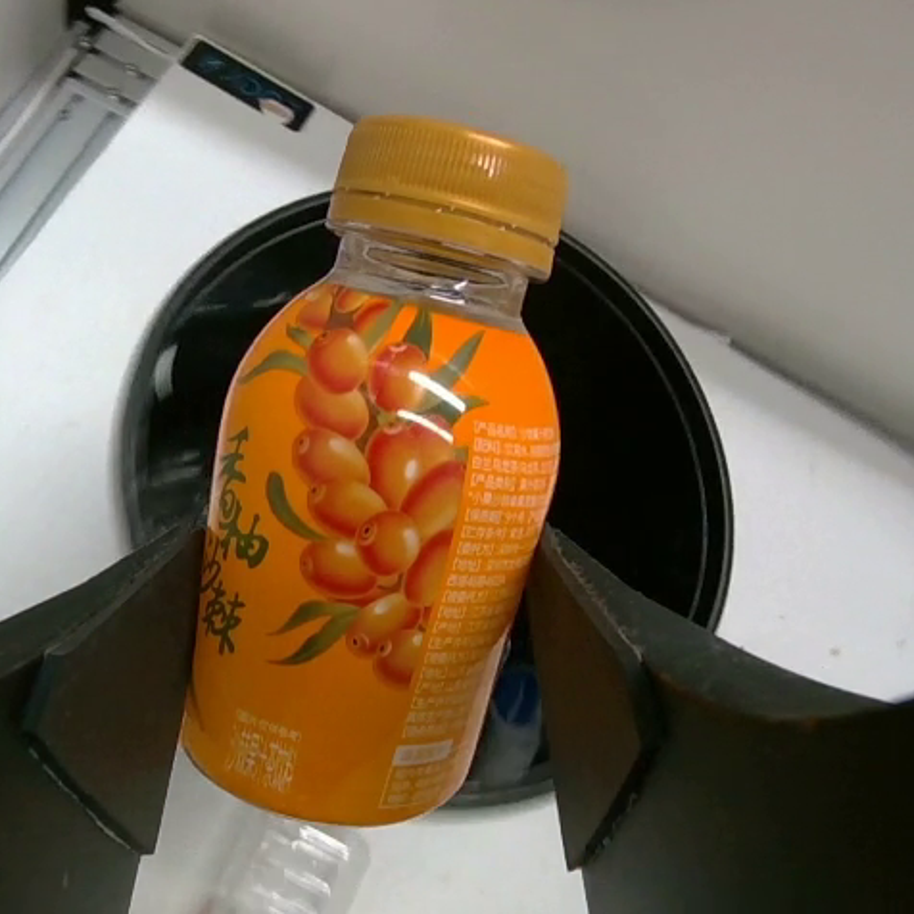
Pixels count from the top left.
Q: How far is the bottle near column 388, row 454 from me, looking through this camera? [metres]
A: Approx. 0.113 metres.
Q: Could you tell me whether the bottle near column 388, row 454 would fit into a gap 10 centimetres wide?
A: Yes.
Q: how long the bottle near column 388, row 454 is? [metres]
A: Approx. 0.114 metres.
